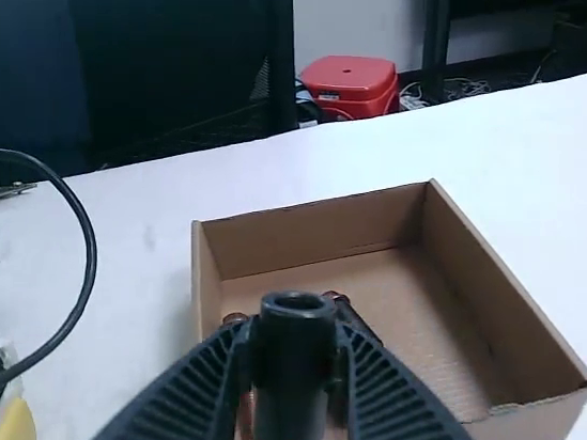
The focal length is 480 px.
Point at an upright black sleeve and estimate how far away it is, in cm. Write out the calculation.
Location: (292, 365)
Edges: (253, 369), (335, 374)
Span in pixels = √((335 − 253)² + (374 − 369)²) = 82 px
Actual span ≈ 2.2 cm
Distance = focal length × actual span / span in pixels = 480 × 2.2 / 82 = 12.9 cm
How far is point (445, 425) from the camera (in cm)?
9.0
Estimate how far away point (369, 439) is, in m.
0.088
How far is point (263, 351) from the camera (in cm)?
12.4
